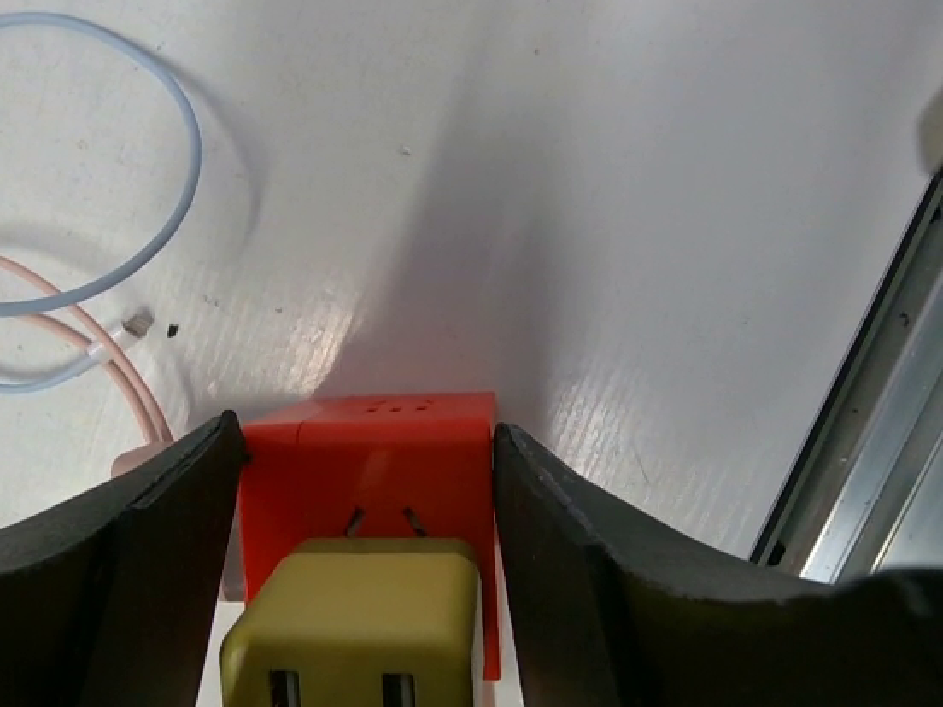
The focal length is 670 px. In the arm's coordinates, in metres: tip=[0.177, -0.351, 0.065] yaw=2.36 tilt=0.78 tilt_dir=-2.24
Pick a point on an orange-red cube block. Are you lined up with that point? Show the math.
Orange-red cube block: pixel (366, 473)
Where the gripper would land, going straight down: (367, 435)
Error right in the image ~ 0.002 m
Error up in the image ~ -0.005 m
Image right, in the arm's axes = (cos(yaw), sin(yaw)) = (cos(2.36), sin(2.36)) = (-0.710, 0.704)
Image up, in the arm's axes = (-sin(yaw), cos(yaw)) = (-0.704, -0.710)
Move = error right * image right + error up * image up = 0.002 * (-0.710, 0.704) + (-0.005) * (-0.704, -0.710) = (0.002, 0.005) m
Target = tip + move = (0.177, -0.351) + (0.002, 0.005) = (0.179, -0.346) m
Length of the move = sqrt(0.002**2 + 0.005**2) = 0.005 m
Lined up (within 0.02 m)? 0.005 < 0.02, so yes
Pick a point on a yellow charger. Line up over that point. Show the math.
Yellow charger: pixel (349, 661)
Where the gripper would land, going straight down: (367, 435)
Error right in the image ~ 0.007 m (measured in the arm's xy plane; from this camera angle, the point appears left of the landing spot)
Error up in the image ~ -0.018 m
Image right, in the arm's axes = (cos(yaw), sin(yaw)) = (cos(2.36), sin(2.36)) = (-0.710, 0.704)
Image up, in the arm's axes = (-sin(yaw), cos(yaw)) = (-0.704, -0.710)
Move = error right * image right + error up * image up = 0.007 * (-0.710, 0.704) + (-0.018) * (-0.704, -0.710) = (0.008, 0.018) m
Target = tip + move = (0.177, -0.351) + (0.008, 0.018) = (0.185, -0.333) m
Length of the move = sqrt(0.008**2 + 0.018**2) = 0.01970 m
Lined up before the move (within 0.02 m)? 0.01970 < 0.02, so yes
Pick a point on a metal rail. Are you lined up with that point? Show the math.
Metal rail: pixel (875, 438)
Where the gripper would land, going straight down: (367, 435)
Error right in the image ~ 0.136 m
Error up in the image ~ -0.008 m
Image right, in the arm's axes = (cos(yaw), sin(yaw)) = (cos(2.36), sin(2.36)) = (-0.710, 0.704)
Image up, in the arm's axes = (-sin(yaw), cos(yaw)) = (-0.704, -0.710)
Move = error right * image right + error up * image up = 0.136 * (-0.710, 0.704) + (-0.008) * (-0.704, -0.710) = (-0.091, 0.101) m
Target = tip + move = (0.177, -0.351) + (-0.091, 0.101) = (0.086, -0.250) m
Length of the move = sqrt((-0.091)**2 + 0.101**2) = 0.136 m
Lined up (within 0.02 m)? 0.136 >= 0.02, so no
